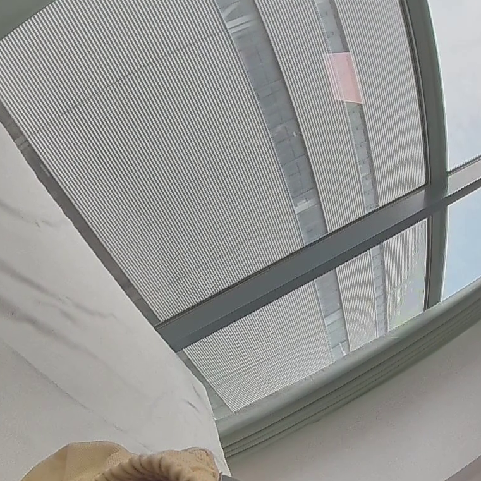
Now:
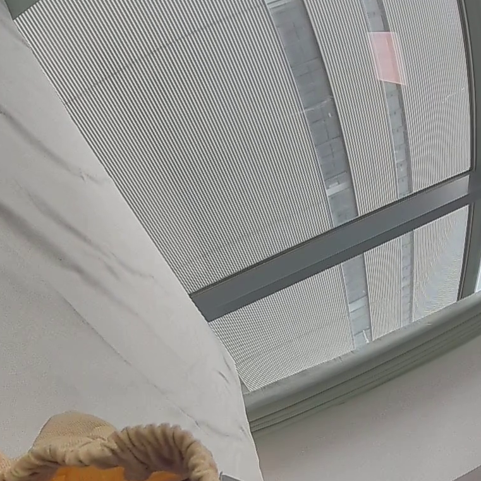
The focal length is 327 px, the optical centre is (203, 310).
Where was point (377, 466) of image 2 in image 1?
[357, 480]
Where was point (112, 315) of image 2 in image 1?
[68, 360]
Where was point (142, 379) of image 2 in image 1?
[101, 421]
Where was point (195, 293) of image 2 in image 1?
[167, 321]
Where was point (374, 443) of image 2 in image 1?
[352, 457]
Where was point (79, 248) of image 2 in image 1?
[33, 298]
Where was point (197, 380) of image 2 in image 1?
[163, 413]
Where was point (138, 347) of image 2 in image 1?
[96, 390]
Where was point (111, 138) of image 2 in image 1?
[68, 178]
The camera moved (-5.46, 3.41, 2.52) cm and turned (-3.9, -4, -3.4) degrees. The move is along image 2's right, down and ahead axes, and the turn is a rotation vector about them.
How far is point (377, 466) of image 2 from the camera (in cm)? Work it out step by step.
In image 1: (357, 480)
Lens distortion: too large to triangulate
Estimated depth ≈ 175.2 cm
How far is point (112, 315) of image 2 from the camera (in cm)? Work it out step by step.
In image 1: (68, 360)
Lens distortion: too large to triangulate
Estimated depth ≈ 61.9 cm
